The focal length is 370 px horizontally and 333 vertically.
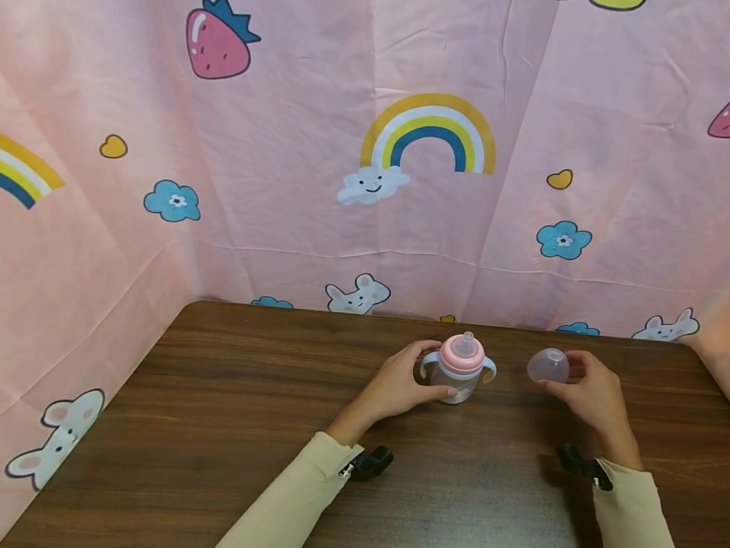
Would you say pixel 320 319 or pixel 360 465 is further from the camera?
pixel 320 319

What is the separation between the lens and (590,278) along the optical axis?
0.57m

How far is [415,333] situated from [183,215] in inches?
17.94

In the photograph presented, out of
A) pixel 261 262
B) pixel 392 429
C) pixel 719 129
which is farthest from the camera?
pixel 261 262

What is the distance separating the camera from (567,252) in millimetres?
542

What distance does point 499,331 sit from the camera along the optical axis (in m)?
0.69

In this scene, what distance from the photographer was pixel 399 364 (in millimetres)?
502

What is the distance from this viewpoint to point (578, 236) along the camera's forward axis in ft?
1.70

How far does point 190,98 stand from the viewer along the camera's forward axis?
49.6 centimetres

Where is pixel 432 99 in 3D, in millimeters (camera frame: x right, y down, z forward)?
(83, -238, 439)

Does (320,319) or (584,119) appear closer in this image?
(584,119)

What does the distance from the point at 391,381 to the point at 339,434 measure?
0.09 metres

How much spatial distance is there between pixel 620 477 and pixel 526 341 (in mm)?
308

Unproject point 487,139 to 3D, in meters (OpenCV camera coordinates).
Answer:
(0.160, -0.195, 0.457)

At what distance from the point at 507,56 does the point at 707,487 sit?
0.71m

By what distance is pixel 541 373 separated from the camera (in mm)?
537

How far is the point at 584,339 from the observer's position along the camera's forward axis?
672 millimetres

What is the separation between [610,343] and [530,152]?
479mm

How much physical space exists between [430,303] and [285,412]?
31.7cm

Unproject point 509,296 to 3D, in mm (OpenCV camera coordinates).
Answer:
(262, 45, 630)

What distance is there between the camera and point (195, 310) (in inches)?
29.99

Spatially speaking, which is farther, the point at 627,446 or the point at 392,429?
the point at 392,429

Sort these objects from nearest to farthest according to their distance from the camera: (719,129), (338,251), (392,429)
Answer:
(719,129)
(392,429)
(338,251)
